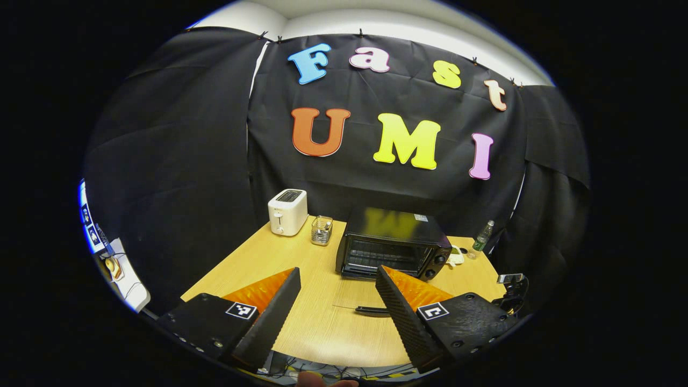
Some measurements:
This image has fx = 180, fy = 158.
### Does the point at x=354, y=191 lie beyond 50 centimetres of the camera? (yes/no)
Yes.

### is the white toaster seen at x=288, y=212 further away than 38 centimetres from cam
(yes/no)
Yes.

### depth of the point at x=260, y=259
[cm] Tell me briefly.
51.2 centimetres.

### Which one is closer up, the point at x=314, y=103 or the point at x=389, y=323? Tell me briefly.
The point at x=389, y=323 is closest.

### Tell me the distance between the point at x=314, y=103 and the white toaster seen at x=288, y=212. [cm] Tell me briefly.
I get 65.1 centimetres.

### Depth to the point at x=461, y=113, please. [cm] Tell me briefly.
I'd say 68.3 centimetres.

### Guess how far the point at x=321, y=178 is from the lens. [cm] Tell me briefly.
90.3 centimetres.

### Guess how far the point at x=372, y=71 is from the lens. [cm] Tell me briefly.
The depth is 67.9 centimetres.

